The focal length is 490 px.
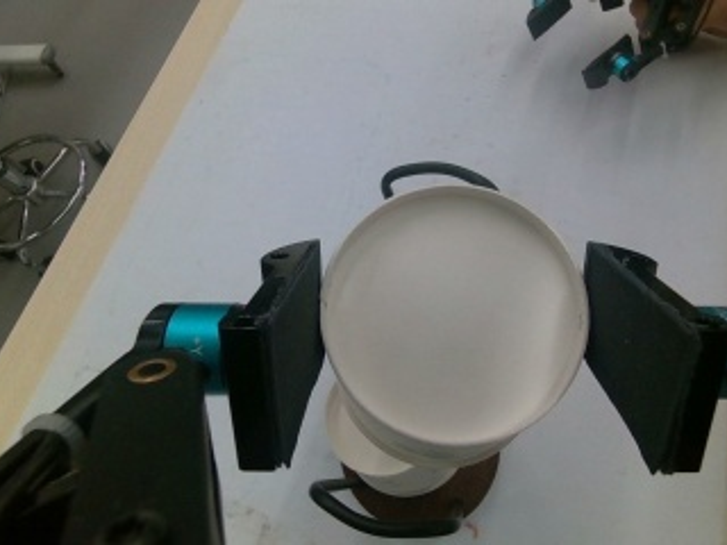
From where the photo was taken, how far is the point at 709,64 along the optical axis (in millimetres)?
407

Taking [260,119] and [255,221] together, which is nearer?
[255,221]

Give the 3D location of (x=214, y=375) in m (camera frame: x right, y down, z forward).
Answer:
(-0.025, 0.017, 0.085)

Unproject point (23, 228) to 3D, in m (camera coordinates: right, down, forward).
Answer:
(-0.782, -0.103, 1.212)

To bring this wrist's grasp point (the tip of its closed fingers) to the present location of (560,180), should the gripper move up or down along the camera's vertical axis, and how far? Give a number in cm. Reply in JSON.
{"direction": "up", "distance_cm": 8.3}

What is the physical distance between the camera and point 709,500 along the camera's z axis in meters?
0.283

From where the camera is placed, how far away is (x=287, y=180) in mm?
449

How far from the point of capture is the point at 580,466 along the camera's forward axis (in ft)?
1.009

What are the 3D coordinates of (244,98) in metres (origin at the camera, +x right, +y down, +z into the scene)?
(-0.117, -0.173, 0.502)

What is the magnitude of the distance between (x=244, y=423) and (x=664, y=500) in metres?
0.315

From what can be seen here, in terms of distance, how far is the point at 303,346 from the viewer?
93mm

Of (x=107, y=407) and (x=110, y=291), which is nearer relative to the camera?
(x=107, y=407)

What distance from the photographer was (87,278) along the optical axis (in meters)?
0.451

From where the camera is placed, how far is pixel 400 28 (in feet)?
1.633

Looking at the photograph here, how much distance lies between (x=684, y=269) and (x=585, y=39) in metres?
0.242

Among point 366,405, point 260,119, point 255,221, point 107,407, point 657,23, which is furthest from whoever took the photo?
point 260,119

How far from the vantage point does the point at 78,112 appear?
1.465m

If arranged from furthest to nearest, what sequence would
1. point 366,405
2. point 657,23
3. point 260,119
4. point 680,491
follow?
point 260,119
point 657,23
point 680,491
point 366,405

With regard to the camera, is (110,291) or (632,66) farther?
(110,291)

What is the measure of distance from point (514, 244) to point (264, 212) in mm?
359

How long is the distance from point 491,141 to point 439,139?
0.151 feet

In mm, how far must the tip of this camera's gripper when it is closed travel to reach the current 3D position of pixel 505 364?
22

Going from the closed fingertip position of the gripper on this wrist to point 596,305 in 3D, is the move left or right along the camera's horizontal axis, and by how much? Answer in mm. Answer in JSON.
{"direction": "right", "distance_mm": 28}

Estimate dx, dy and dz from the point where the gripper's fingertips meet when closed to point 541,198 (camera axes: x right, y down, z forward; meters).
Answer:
(0.125, -0.067, 0.276)

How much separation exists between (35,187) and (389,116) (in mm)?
1117

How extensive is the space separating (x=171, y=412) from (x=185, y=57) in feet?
1.854

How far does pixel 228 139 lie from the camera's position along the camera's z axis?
484 mm
